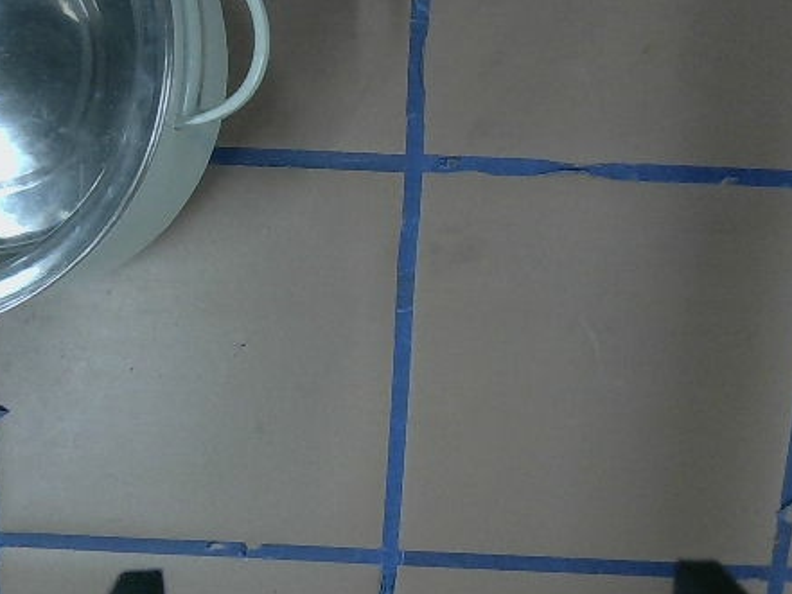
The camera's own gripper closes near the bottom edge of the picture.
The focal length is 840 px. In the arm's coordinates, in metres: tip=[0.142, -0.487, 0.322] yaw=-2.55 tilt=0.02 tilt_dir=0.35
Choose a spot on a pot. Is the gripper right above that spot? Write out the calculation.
Pot: at (2, 103)
Spot straight below the gripper: (383, 323)
Gap right in the picture ≈ -0.180 m
Gap up in the picture ≈ 0.122 m
Picture right, in the arm's axes = (cos(yaw), sin(yaw)) = (cos(-2.55), sin(-2.55)) = (-0.830, -0.558)
Picture up, in the arm's axes = (-sin(yaw), cos(yaw)) = (0.558, -0.830)
Move = gap right · picture right + gap up · picture up = -0.180 · (-0.830, -0.558) + 0.122 · (0.558, -0.830) = (0.217, -0.001) m
Goal = tip + move = (0.142, -0.487) + (0.217, -0.001) = (0.359, -0.488) m
Distance to move = √(0.217² + (-0.001)²) = 0.217 m
Lined up (within 0.02 m)? 0.217 ≥ 0.02, so no
